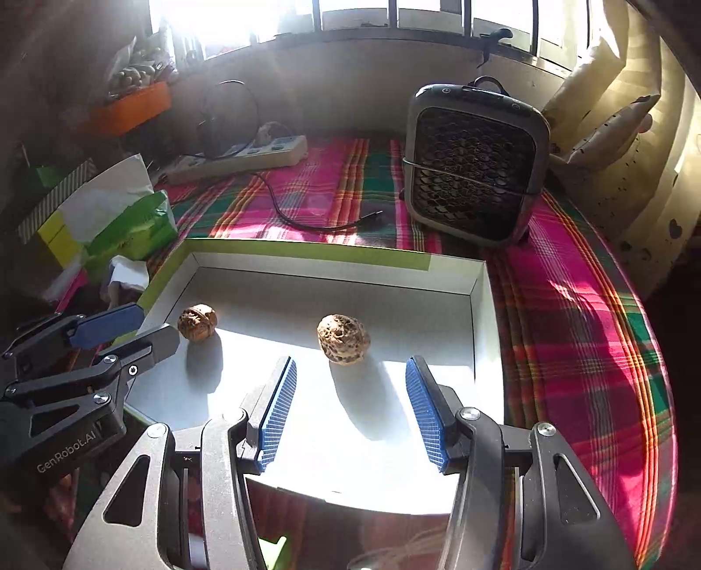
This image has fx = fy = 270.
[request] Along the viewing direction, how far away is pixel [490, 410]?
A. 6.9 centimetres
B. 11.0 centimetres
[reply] B. 11.0 centimetres
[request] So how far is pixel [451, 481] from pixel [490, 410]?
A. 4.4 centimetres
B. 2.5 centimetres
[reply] A. 4.4 centimetres
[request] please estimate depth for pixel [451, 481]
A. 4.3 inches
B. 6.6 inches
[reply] A. 4.3 inches
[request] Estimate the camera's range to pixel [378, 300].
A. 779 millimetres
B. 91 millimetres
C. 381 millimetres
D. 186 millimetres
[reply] D. 186 millimetres
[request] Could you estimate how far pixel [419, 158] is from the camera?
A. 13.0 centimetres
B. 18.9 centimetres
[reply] B. 18.9 centimetres
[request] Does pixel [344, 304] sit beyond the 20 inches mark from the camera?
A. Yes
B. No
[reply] B. No
